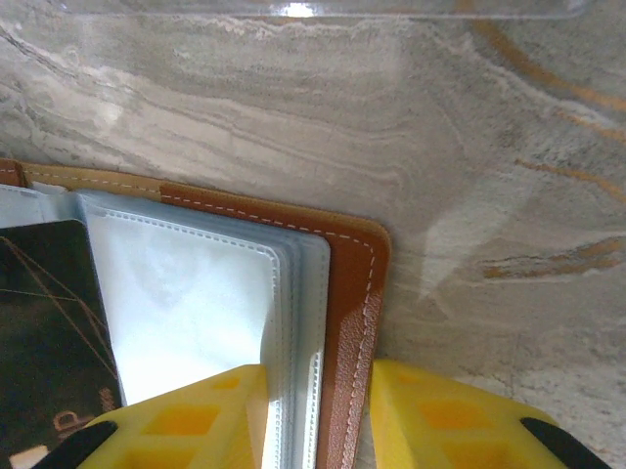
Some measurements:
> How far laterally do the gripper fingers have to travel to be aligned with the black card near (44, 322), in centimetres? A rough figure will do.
Maybe 7 centimetres left.
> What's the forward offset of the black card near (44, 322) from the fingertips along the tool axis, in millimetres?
The black card near (44, 322) is 11 millimetres ahead.
